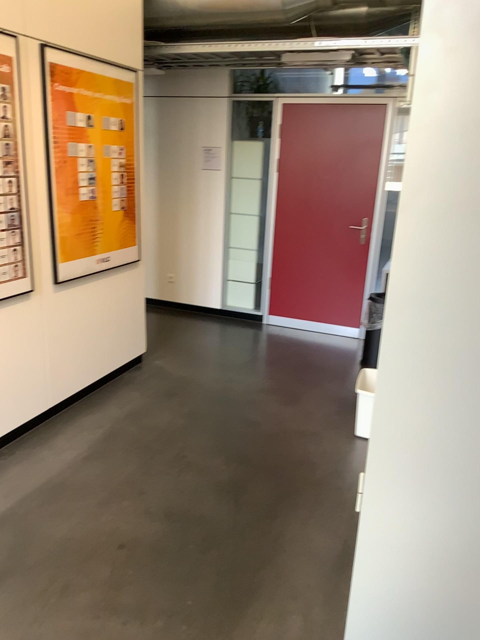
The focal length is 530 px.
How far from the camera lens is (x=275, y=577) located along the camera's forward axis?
2.12 metres

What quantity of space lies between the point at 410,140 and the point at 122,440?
8.58 ft

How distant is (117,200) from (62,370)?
3.90 feet

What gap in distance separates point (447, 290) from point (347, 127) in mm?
4194

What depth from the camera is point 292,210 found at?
4992 millimetres

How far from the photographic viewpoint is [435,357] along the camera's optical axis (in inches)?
37.7

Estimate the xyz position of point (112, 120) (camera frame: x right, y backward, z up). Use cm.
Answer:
(-82, -344, 125)

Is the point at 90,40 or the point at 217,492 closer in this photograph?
the point at 217,492

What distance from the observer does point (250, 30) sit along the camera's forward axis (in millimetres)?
4301

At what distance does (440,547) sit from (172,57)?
4397 millimetres

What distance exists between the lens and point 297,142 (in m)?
4.89

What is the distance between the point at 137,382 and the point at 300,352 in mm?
1491

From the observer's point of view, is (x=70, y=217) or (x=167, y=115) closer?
(x=70, y=217)

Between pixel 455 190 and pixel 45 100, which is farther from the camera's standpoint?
pixel 45 100

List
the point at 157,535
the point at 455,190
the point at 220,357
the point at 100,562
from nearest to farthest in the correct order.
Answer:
the point at 455,190 → the point at 100,562 → the point at 157,535 → the point at 220,357

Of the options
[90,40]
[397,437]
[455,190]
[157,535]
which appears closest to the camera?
[455,190]

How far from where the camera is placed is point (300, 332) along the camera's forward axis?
16.3 feet

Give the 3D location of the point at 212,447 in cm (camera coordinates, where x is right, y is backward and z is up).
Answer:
(-15, -307, -78)

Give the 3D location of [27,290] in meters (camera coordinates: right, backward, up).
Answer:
(-1.18, -2.96, 0.13)

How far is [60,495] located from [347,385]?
2.24 metres

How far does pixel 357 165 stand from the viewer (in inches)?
188

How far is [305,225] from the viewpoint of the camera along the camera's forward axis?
4.99 m

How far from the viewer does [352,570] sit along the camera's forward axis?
3.85ft
